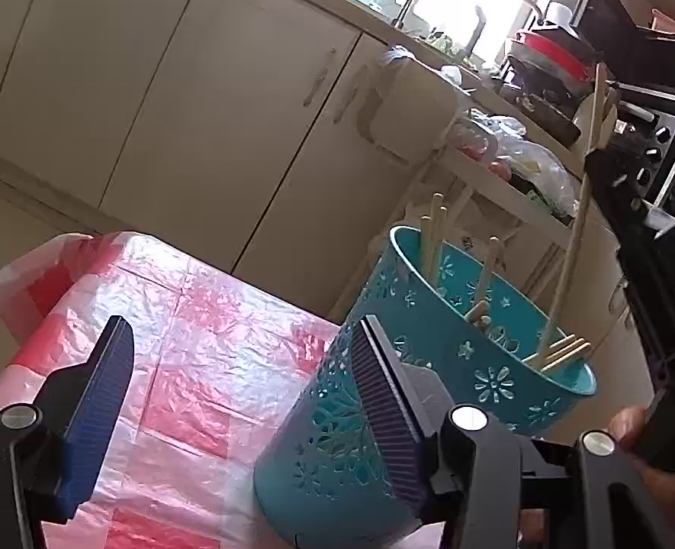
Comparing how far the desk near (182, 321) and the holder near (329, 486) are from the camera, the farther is the desk.
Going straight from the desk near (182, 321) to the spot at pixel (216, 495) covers 15 cm.
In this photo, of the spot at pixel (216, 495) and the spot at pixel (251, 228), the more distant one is the spot at pixel (251, 228).
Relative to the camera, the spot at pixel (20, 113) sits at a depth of 90 cm.
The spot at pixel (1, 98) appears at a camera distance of 87 cm.
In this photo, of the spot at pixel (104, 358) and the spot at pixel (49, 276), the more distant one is the spot at pixel (49, 276).
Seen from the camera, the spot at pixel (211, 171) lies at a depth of 103 cm.
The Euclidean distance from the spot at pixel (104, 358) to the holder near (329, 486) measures 15 cm.
